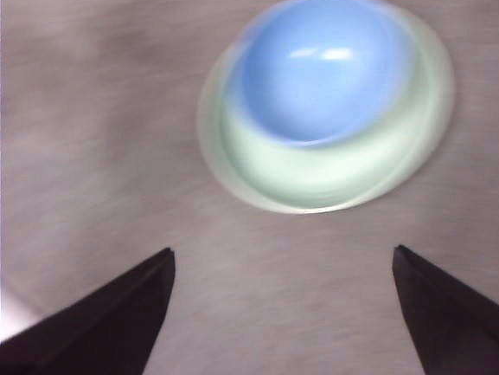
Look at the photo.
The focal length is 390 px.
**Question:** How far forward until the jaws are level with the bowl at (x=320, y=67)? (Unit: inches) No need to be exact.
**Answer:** 11 in.

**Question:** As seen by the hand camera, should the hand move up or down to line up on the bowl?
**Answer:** Up.

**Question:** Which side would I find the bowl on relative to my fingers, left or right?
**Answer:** Right.

